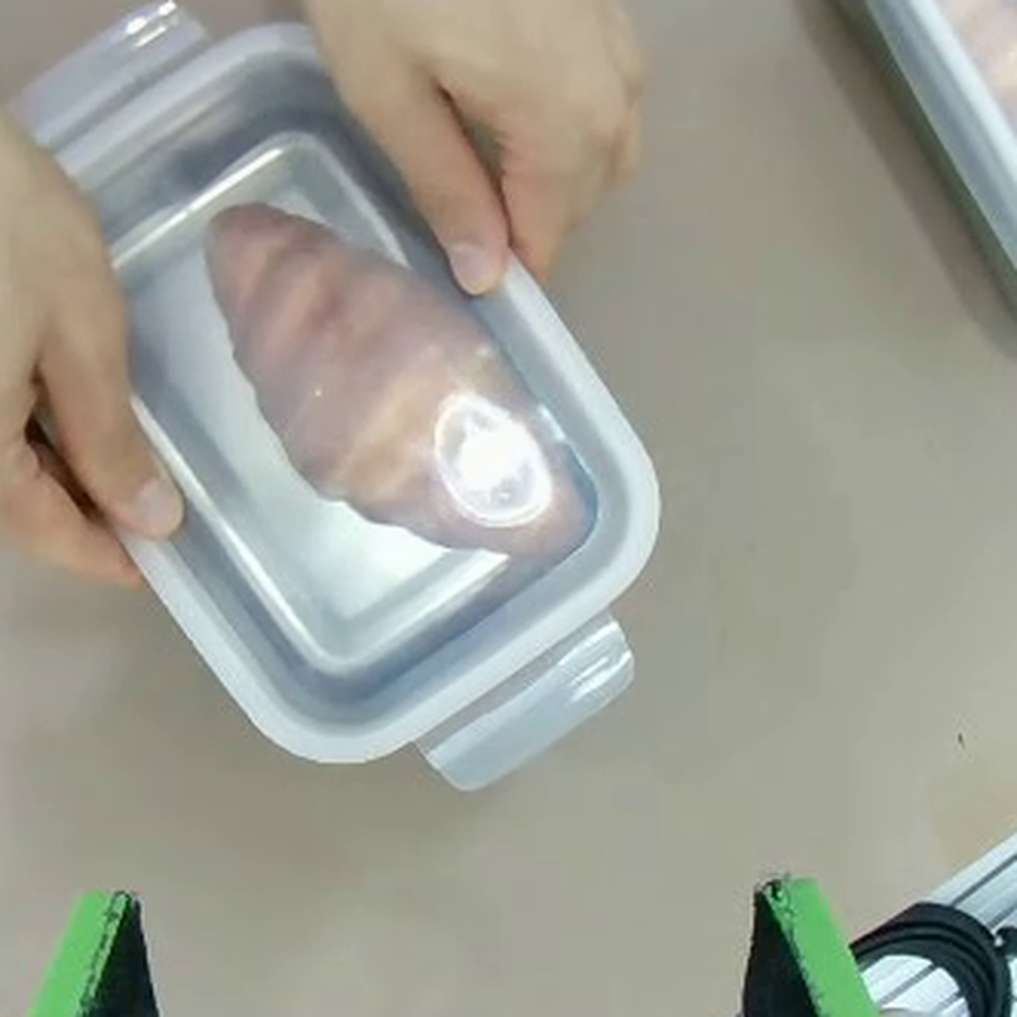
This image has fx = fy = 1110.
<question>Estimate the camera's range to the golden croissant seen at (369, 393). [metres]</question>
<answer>The camera is 0.311 m from the golden croissant seen at (369, 393).</answer>
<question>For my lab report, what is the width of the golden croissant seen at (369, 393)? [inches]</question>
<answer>Something like 2.7 in.</answer>
